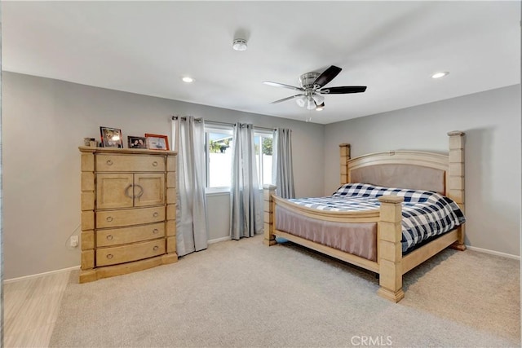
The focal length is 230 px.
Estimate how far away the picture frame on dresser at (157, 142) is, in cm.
319.1
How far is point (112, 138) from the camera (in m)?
2.887
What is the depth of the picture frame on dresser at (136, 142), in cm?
302.1
